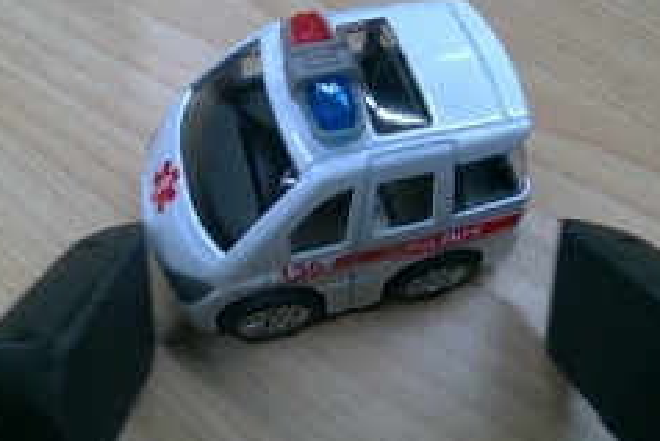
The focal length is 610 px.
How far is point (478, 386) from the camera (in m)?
0.103
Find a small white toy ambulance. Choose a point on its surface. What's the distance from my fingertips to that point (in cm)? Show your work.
Where the fingertips would meet: at (349, 251), depth ≈ 11.2 cm
Small white toy ambulance: at (336, 187), depth ≈ 7.3 cm
Forward = object depth - fingertip depth = 7.3 - 11.2 = -3.9 cm
Right of the fingertips ≈ -0.5 cm
Down from the fingertips ≈ -1.0 cm
Straight-line distance = sqrt(forward^2 + right^2 + down^2) = sqrt((-3.9)^2 + (-0.5)^2 + (-1.0)^2) = 4.1 cm
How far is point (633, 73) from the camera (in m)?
0.139
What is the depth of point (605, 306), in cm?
7.7
